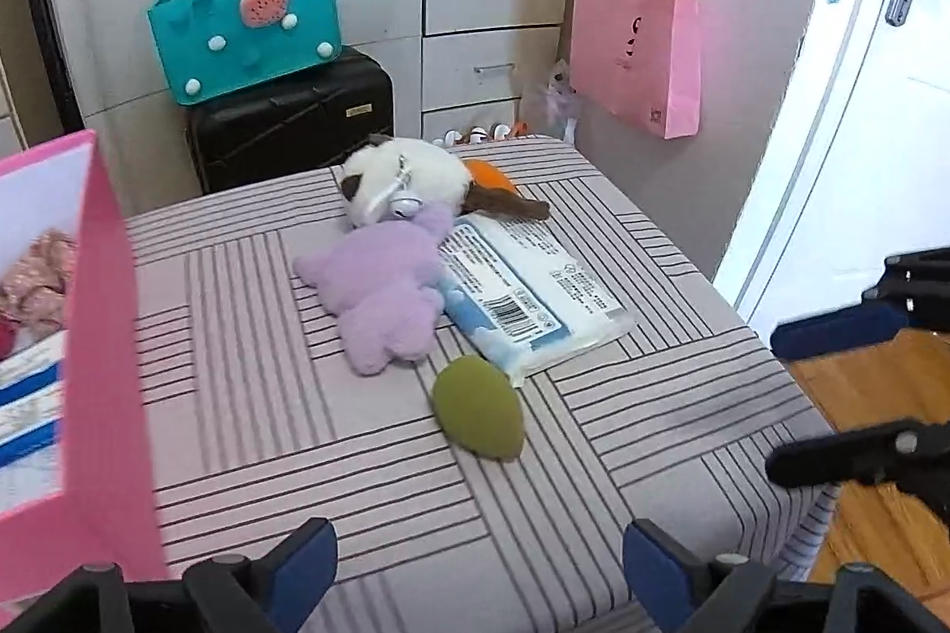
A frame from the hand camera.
The purple plush near [380, 274] is how far from the green sponge near [477, 407]? Answer: About 106 mm apart.
need width of the green sponge Answer: 41 mm wide.
Which is closest to the camera between the green sponge and the purple plush? Answer: The closer one is the green sponge.
